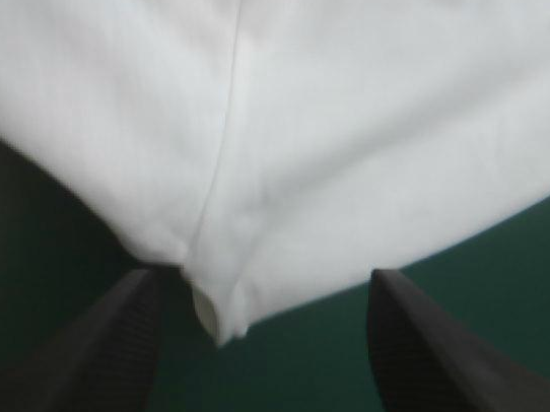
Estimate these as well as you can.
Is the gap between the camera and the spot at (339, 326) smaller than 50 centimetres?
Yes
I'd like to know the distance between the spot at (458, 127) and the spot at (93, 237).
13.9 centimetres
Would the spot at (529, 382) be farther from the viewpoint than the spot at (127, 119)?
No
Determine the distance from the spot at (529, 382) to the spot at (243, 354).
13.4 centimetres
I want to know how far the spot at (458, 127) is from the camera.
19.1 centimetres
